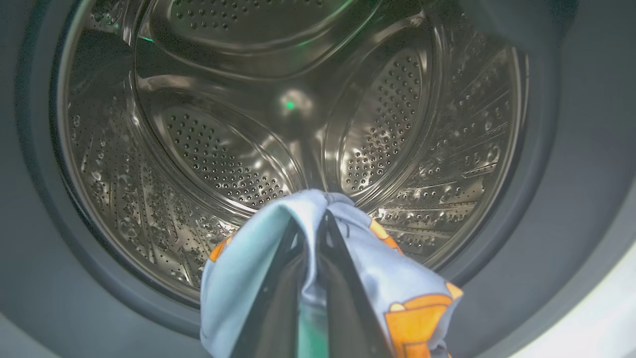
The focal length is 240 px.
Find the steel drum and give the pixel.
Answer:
[377,124]

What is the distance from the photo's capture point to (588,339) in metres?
0.163

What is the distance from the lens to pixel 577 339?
16.5 cm

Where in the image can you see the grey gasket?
(572, 199)

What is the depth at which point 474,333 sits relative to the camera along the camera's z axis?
6.57 inches

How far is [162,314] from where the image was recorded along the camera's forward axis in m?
0.193
